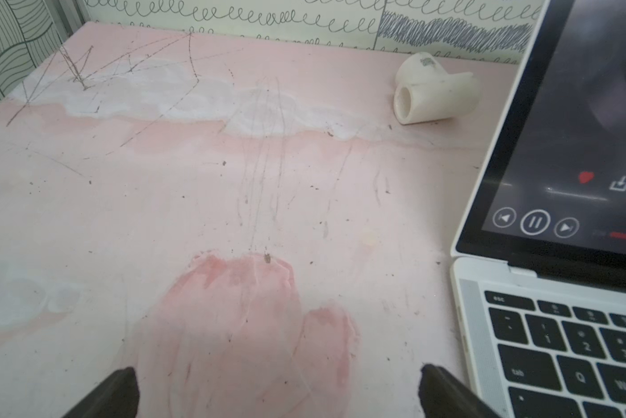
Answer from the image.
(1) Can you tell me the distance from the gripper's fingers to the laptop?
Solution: 20.3 centimetres
